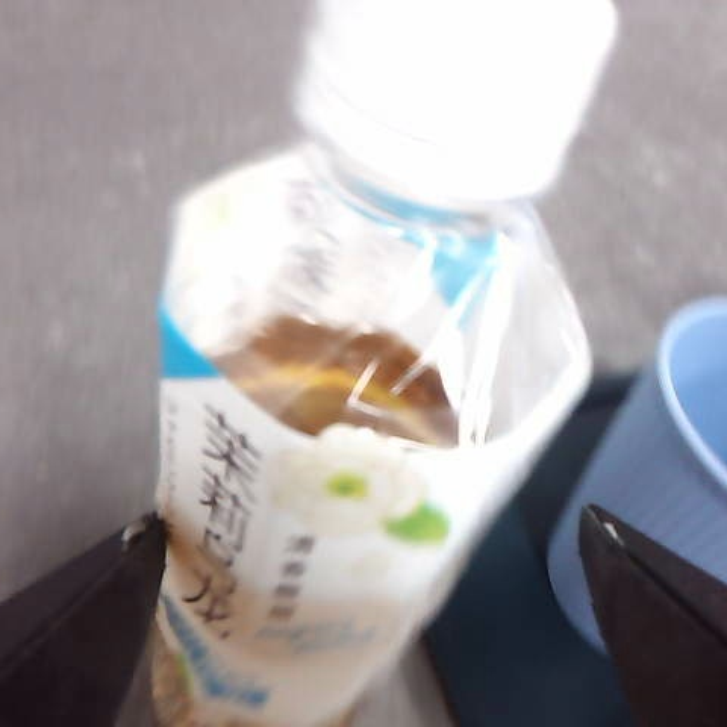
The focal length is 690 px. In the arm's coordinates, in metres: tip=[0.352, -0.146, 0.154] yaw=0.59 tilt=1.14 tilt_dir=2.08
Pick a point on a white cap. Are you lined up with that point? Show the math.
White cap: at (456, 99)
Going straight down, the gripper lands at: (380, 529)
Offset right in the picture: about -0.003 m
Offset up in the picture: about 0.017 m
Picture right, in the arm's axes = (cos(yaw), sin(yaw)) = (cos(0.59), sin(0.59)) = (0.831, 0.556)
Picture up, in the arm's axes = (-sin(yaw), cos(yaw)) = (-0.556, 0.831)
Move = offset right * picture right + offset up * picture up = -0.003 * (0.831, 0.556) + 0.017 * (-0.556, 0.831) = (-0.012, 0.012) m
Target = tip + move = (0.352, -0.146) + (-0.012, 0.012) = (0.340, -0.134) m
Length of the move = sqrt((-0.012)^2 + 0.012^2) = 0.017 m
Lined up (within 0.02 m)? 0.017 < 0.02, so yes
